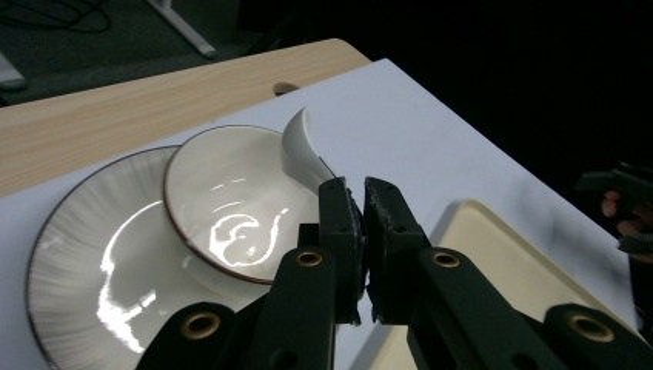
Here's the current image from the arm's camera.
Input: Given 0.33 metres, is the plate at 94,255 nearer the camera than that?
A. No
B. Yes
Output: B. Yes
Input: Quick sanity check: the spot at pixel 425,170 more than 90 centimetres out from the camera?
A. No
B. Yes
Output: A. No
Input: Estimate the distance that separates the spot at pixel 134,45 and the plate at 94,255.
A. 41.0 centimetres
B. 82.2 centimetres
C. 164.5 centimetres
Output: C. 164.5 centimetres
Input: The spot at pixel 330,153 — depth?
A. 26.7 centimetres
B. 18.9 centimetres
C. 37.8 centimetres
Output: C. 37.8 centimetres
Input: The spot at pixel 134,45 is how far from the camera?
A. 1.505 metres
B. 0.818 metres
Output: A. 1.505 metres
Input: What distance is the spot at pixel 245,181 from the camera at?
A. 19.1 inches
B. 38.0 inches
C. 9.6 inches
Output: C. 9.6 inches
